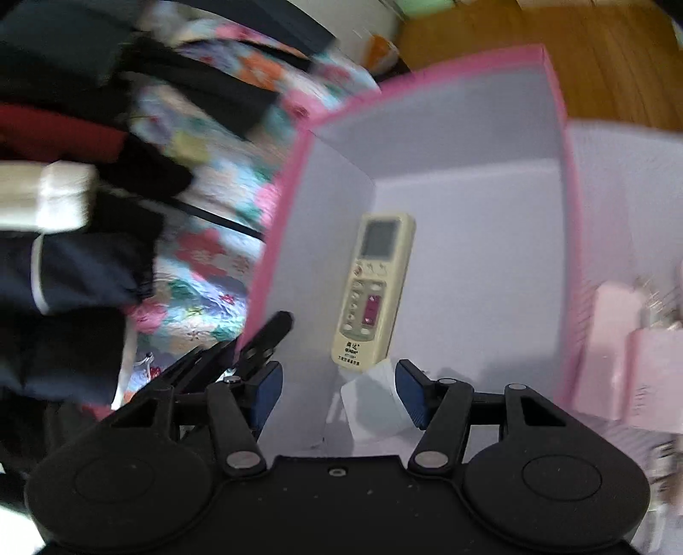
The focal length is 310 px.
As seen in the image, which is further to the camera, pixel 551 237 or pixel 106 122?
pixel 106 122

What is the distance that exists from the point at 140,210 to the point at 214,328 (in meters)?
0.444

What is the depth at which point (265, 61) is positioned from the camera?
0.743 metres

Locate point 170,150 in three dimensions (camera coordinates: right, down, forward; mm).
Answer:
(-379, -334, 594)

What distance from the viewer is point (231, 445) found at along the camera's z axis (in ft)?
0.200

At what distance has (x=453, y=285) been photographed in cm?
23.3

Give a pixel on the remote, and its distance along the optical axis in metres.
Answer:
(376, 290), 0.262 metres

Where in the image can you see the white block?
(371, 404)

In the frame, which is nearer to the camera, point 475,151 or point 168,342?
point 475,151

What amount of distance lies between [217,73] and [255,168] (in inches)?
12.89

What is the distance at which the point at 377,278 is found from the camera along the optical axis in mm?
265

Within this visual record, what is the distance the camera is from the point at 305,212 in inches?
9.96

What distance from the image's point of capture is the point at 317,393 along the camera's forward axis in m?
0.272

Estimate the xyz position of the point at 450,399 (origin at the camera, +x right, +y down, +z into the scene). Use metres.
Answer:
(0.031, 0.028, 0.082)

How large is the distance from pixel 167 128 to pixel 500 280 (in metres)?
0.748

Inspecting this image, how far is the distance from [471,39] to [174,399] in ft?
6.244

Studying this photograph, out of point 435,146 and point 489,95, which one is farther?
point 435,146

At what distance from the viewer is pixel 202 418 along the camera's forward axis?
0.280ft

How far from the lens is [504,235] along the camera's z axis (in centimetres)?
21.1
